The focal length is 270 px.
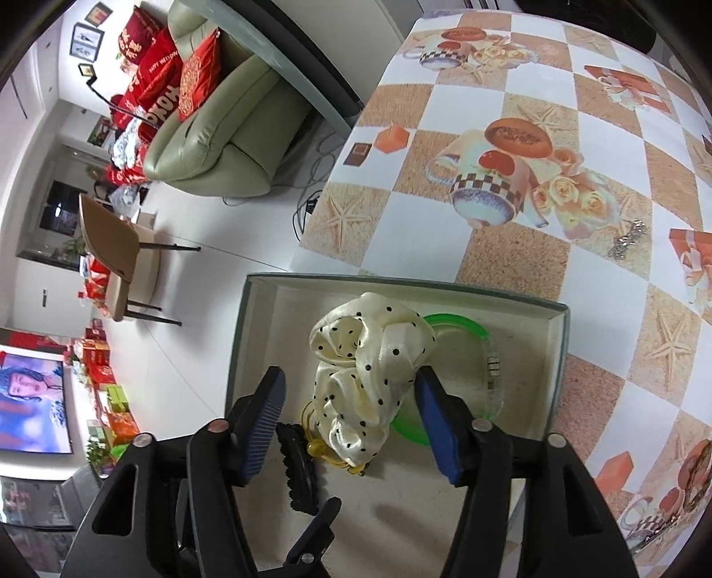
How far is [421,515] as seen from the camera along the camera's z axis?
0.451ft

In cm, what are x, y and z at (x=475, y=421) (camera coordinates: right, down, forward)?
(4.1, 3.8, 7.5)

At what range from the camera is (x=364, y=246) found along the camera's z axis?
0.20 meters

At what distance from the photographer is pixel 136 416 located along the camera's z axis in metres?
1.72

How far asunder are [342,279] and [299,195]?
3.253ft

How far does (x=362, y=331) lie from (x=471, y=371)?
0.236ft

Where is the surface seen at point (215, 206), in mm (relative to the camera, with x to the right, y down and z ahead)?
(-764, -558, 1368)

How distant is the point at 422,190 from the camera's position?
17.9cm

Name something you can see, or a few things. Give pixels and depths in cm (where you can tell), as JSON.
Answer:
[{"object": "black clip", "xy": [298, 466], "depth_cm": 17.8}, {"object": "chair", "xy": [116, 253], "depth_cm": 95.8}, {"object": "scrunchie", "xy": [365, 373], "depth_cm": 11.5}, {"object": "green bangle", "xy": [460, 322]}]

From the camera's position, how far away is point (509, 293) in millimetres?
115

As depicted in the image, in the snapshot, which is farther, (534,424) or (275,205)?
(275,205)

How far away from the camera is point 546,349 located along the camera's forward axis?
4.90 inches

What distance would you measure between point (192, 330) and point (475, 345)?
1.48 meters

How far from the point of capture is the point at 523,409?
12.5 cm

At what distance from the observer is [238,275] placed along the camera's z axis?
3.765 feet

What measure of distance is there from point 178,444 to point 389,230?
0.578 ft

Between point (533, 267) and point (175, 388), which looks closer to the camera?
point (533, 267)

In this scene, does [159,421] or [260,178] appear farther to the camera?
[159,421]
